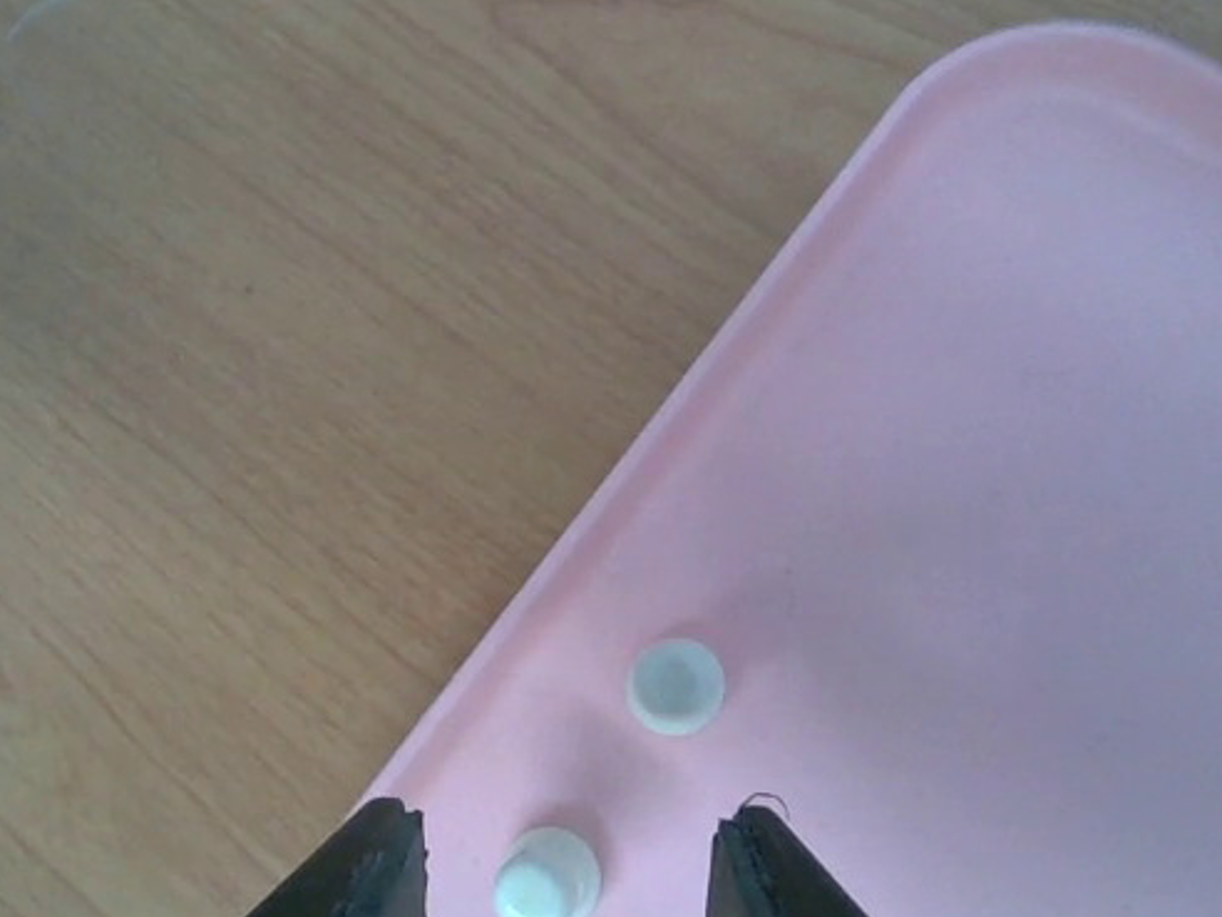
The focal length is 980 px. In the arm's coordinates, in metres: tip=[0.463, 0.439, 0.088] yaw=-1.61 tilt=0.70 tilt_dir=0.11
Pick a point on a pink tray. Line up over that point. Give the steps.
Pink tray: at (997, 495)
Where the gripper would land: (626, 818)
Offset right in the picture ~ 0.063 m
Offset up in the picture ~ 0.054 m
Picture right, in the arm's axes = (cos(yaw), sin(yaw)) = (cos(-1.61), sin(-1.61)) = (-0.039, -0.999)
Picture up, in the arm's axes = (-sin(yaw), cos(yaw)) = (0.999, -0.039)
Move = offset right * picture right + offset up * picture up = 0.063 * (-0.039, -0.999) + 0.054 * (0.999, -0.039) = (0.051, -0.065) m
Goal = tip + move = (0.463, 0.439) + (0.051, -0.065) = (0.514, 0.374) m
Distance to move = sqrt(0.051**2 + (-0.065)**2) = 0.083 m
Lined up before the move (within 0.02 m)? 0.083 >= 0.02, so no
